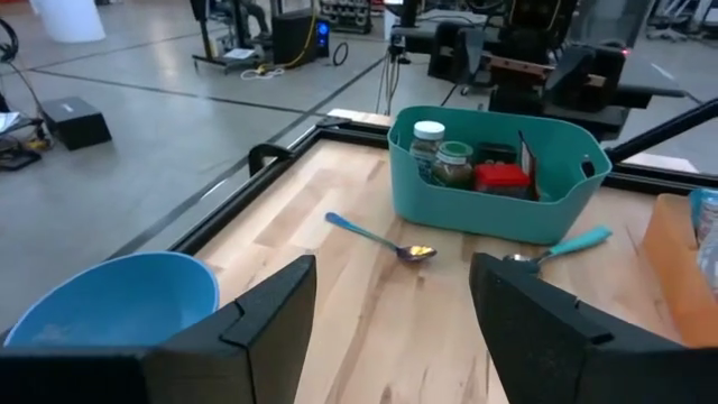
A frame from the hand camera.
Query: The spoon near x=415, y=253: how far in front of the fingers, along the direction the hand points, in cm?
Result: 30.3 centimeters forward.
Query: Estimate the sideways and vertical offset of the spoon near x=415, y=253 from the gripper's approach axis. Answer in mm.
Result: Move 54 millimeters to the right and 151 millimeters down.
